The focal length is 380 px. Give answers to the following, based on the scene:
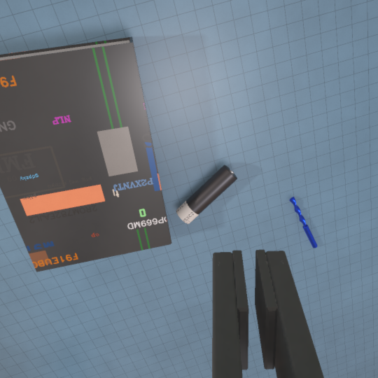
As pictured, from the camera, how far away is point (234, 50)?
31.4cm

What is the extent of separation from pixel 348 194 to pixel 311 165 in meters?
0.061

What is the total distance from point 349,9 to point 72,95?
236 millimetres

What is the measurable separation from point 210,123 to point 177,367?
324mm

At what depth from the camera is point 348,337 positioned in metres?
0.514

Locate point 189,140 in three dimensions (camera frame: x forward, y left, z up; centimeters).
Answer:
(34.5, -0.1, 4.4)

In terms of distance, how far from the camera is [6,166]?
29.8cm

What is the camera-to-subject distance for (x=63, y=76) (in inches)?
10.76

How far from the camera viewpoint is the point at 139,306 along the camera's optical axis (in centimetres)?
42.9

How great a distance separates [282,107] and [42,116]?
0.661ft

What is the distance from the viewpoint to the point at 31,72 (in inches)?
10.61

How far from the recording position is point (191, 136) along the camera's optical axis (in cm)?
34.4

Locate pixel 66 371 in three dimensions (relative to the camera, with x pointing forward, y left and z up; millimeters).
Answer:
(459, 144, -216)

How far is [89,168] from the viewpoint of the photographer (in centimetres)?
30.8

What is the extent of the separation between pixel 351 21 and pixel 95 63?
216 millimetres

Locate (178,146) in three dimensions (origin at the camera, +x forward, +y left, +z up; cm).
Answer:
(34.7, 1.0, 3.8)

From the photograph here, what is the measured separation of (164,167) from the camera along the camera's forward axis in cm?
35.4
